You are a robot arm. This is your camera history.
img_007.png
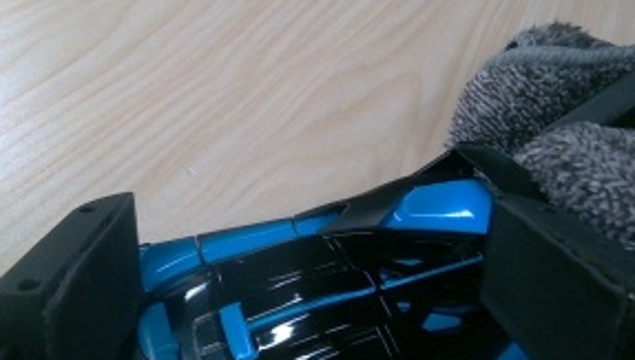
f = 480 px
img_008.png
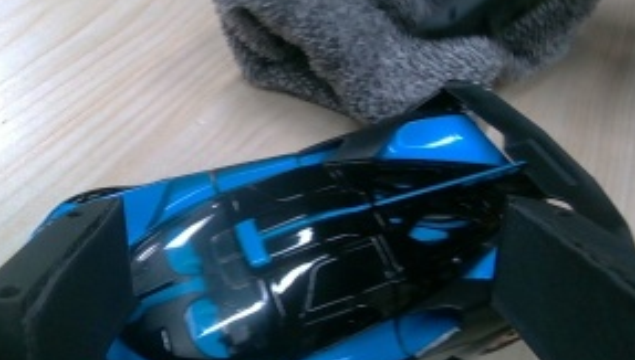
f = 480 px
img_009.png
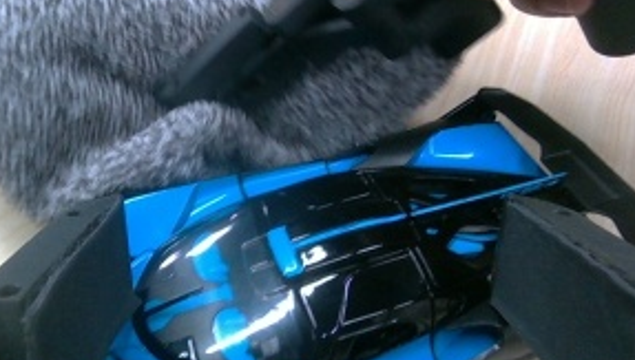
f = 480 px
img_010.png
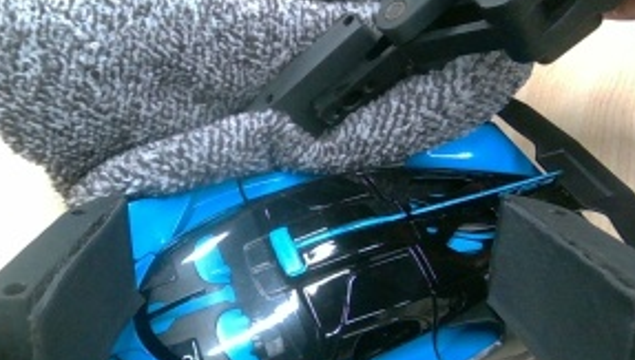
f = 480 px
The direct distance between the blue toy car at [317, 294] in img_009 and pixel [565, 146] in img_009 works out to 0.08 meters.
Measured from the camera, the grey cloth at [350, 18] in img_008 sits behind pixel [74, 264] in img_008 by 0.09 meters.
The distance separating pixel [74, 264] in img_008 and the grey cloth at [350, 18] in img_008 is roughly 0.12 meters.
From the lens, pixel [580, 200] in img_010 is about 0.12 meters away.
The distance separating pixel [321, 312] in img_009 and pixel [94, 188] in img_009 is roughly 0.06 meters.
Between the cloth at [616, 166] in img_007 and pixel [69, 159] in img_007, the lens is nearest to the cloth at [616, 166] in img_007.
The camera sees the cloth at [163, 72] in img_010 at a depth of 0.11 meters.
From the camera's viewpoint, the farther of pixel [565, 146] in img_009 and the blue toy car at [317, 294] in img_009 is pixel [565, 146] in img_009.
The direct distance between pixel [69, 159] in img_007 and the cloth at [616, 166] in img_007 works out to 0.15 meters.
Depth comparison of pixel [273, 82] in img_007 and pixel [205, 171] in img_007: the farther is pixel [273, 82] in img_007.
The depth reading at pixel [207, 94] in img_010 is 0.11 meters.
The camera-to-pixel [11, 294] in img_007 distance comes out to 0.06 meters.
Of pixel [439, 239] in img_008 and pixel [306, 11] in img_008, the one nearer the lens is pixel [439, 239] in img_008.
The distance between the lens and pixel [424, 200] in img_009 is 0.11 meters.
